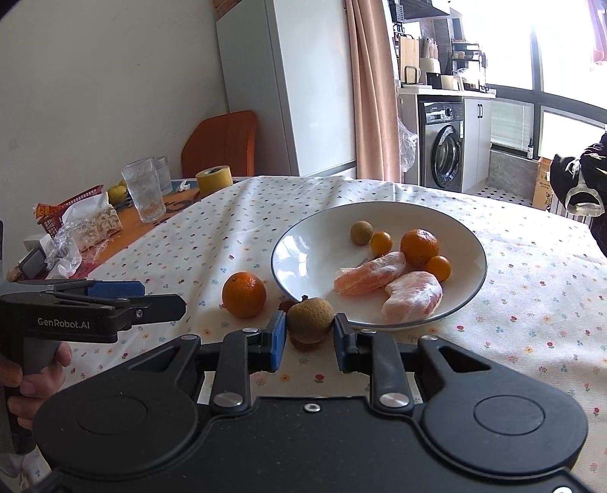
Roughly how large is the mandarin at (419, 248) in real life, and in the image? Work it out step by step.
Actual size ≈ 3.5 cm
Edge pixels: (406, 232), (429, 259)
Size in the image = √((429 − 406)² + (259 − 232)²) = 35 px
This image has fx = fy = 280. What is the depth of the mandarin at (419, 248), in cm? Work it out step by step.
Depth = focal length × actual size ÷ size in the image = 280 × 3.5 ÷ 35 = 28.0 cm
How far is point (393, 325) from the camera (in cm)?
18.0
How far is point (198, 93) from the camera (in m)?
1.187
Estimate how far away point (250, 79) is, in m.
1.048
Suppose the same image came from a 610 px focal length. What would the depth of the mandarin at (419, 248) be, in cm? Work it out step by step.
Depth = focal length × actual size ÷ size in the image = 610 × 3.5 ÷ 35 = 61.0 cm
